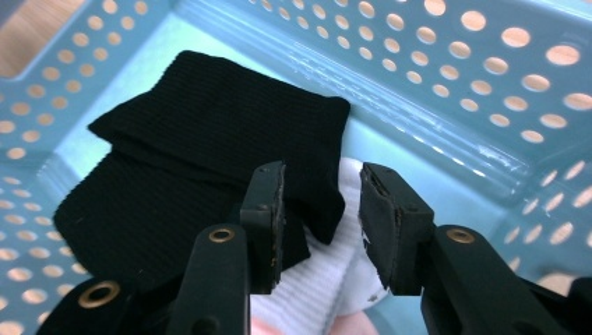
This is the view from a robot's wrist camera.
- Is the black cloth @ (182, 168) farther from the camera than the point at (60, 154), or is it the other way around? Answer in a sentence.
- Between the black cloth @ (182, 168) and the point at (60, 154), the greater distance from the camera belongs to the point at (60, 154).
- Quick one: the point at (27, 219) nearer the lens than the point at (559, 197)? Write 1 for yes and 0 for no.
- 0
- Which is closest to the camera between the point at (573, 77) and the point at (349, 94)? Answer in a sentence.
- Of the two, the point at (573, 77) and the point at (349, 94), the one nearest the camera is the point at (573, 77).
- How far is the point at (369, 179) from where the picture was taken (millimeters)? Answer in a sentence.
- The z-distance from the camera to the point at (369, 179) is 94 mm.
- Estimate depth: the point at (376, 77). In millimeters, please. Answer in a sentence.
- Looking through the camera, the point at (376, 77) is about 178 mm away.
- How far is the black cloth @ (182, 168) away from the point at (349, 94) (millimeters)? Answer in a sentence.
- The black cloth @ (182, 168) and the point at (349, 94) are 106 mm apart.
